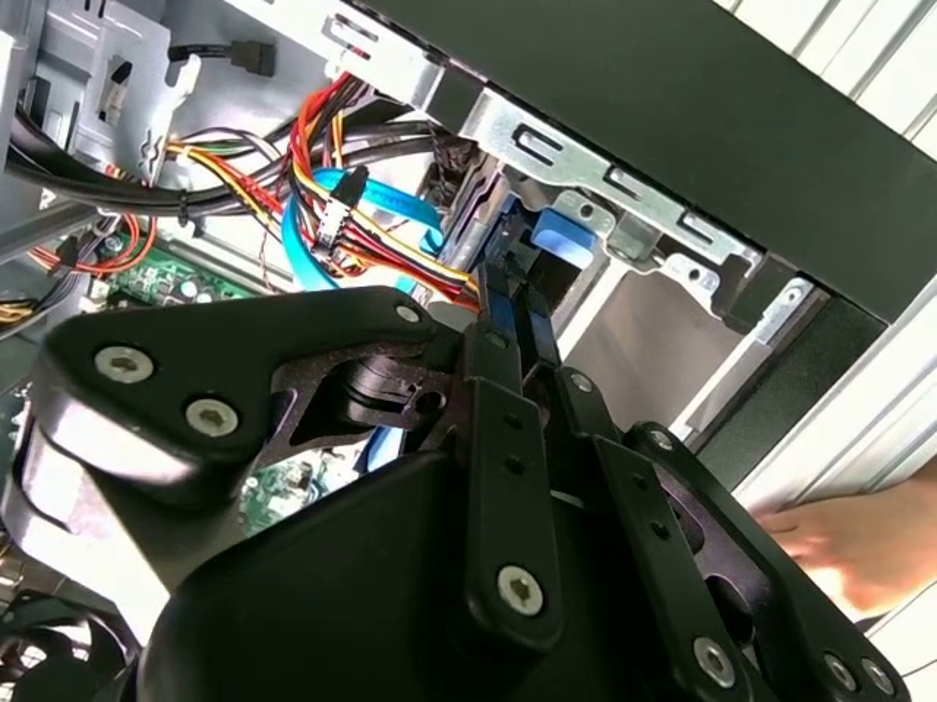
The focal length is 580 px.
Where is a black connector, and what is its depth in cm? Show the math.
Location: (255, 57)
Edge pixels: (230, 53), (275, 62)
Size in pixels = sqrt((275 - 230)**2 + (62 - 53)**2) = 46 px
Physical size ~ 2.0 cm
Depth = focal length * physical size / size in pixels = 580 * 2.0 / 46 = 25.2 cm
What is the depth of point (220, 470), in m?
0.07
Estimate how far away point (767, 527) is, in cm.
38.7
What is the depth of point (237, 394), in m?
0.07
